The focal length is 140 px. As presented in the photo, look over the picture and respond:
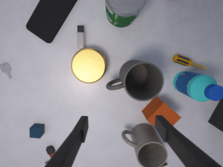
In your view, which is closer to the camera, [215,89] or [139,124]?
[215,89]

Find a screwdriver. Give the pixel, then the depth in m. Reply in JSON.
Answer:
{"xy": [187, 62], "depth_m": 0.358}

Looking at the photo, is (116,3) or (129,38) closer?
(116,3)

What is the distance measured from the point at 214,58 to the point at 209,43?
4.2cm

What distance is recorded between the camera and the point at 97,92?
1.275 ft

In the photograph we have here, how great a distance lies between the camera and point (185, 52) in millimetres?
373

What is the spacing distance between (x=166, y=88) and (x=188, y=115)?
101 millimetres

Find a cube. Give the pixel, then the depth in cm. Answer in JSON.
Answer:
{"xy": [159, 110], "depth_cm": 34.0}

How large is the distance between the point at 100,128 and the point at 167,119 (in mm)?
181

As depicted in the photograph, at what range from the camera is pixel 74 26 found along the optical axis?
35.5 centimetres

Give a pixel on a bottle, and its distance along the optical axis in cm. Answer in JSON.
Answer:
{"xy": [198, 86], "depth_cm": 29.3}

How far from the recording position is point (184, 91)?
0.337 meters

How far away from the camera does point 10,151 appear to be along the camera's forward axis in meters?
0.418

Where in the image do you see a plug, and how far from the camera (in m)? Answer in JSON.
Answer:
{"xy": [81, 37], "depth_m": 0.348}

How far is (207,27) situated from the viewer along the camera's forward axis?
1.189ft

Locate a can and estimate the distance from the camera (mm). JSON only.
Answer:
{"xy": [89, 65], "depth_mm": 340}

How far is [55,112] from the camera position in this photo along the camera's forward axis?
0.397 m

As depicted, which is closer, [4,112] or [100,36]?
[100,36]

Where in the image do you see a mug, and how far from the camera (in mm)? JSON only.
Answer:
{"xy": [139, 80], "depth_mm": 381}

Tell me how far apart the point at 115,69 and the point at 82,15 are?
15.3 centimetres

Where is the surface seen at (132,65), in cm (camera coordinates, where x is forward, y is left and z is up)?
(26.9, -3.8, 3.4)

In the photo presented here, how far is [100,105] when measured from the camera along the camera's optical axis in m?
0.396

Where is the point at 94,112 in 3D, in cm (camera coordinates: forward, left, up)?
(39.9, 4.7, -8.0)
